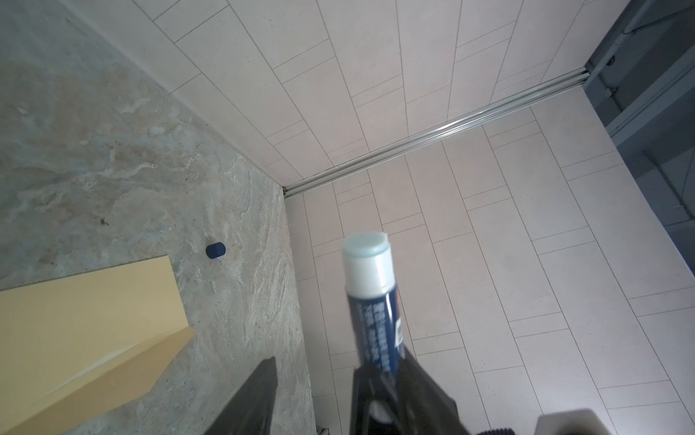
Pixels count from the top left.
the depth move for the cap near (214, 249) to reach the envelope, relative to the camera, is closer
For horizontal centring in the image, the envelope has to move to the right.
Horizontal move in the image needed to bring the envelope to the cap near (214, 249): right.
The vertical direction in the picture that takes the cap near (214, 249) to the envelope is down.
